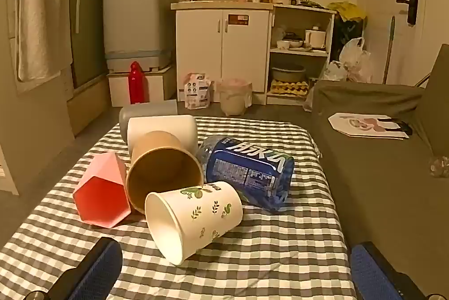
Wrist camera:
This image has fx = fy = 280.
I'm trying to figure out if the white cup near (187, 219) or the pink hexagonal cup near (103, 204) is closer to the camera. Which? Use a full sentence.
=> Between the white cup near (187, 219) and the pink hexagonal cup near (103, 204), the one that comes first in depth is the white cup.
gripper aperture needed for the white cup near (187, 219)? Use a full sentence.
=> Side to side, the width of the white cup near (187, 219) is about 5.8cm.
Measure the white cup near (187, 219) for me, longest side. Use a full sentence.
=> The maximum extent of the white cup near (187, 219) is roughly 9.7cm.
